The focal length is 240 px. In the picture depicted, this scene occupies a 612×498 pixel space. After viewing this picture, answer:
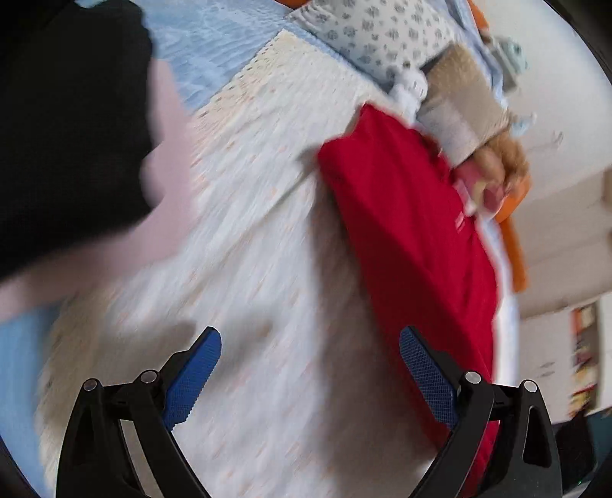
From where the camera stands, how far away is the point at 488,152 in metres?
0.667

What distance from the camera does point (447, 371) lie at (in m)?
0.071

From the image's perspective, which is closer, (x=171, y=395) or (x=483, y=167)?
(x=171, y=395)

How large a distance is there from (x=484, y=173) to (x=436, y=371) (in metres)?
1.043

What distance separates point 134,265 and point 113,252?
0.018 metres

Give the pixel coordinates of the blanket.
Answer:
(249,229)

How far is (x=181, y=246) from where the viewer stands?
0.148 metres

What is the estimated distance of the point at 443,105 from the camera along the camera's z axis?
57.0 centimetres

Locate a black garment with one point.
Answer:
(68,126)

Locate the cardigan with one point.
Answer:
(413, 237)

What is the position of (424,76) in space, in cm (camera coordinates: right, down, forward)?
(35.7, -56.9, 48.4)

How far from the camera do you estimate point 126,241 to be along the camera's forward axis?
0.121 metres

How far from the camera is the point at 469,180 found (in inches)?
30.17

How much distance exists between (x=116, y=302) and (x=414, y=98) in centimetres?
81.7

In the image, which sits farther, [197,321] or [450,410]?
[197,321]

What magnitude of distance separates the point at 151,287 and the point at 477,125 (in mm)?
986

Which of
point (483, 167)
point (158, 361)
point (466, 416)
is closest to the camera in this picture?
point (466, 416)

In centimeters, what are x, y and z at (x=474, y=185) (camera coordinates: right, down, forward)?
(70.0, -32.4, 77.3)

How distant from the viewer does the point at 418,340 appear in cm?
9.3

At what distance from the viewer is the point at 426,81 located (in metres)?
0.492
